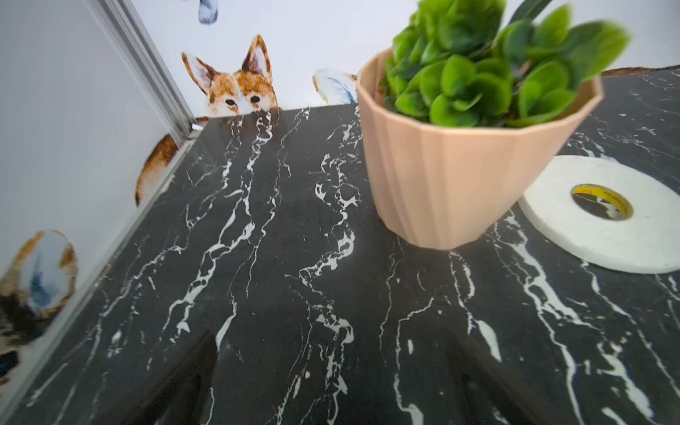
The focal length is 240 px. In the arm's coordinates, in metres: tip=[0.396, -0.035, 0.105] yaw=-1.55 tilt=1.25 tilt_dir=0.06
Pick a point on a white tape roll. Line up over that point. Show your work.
White tape roll: pixel (612, 244)
Spot straight below the gripper: (350, 387)
Gap right in the picture ≈ 0.212 m
Gap up in the picture ≈ 0.080 m
Picture right, in the arm's axes = (cos(yaw), sin(yaw)) = (cos(-1.55), sin(-1.55)) = (0.021, -1.000)
Picture up, in the arm's axes = (-sin(yaw), cos(yaw)) = (1.000, 0.021)
Move = gap right * picture right + gap up * picture up = 0.212 * (0.021, -1.000) + 0.080 * (1.000, 0.021) = (0.084, -0.210) m
Target = tip + move = (0.396, -0.035) + (0.084, -0.210) = (0.480, -0.245) m
Distance to move = sqrt(0.084^2 + (-0.210)^2) = 0.226 m
Lined up to begin with (within 0.02 m)? 0.226 >= 0.02, so no
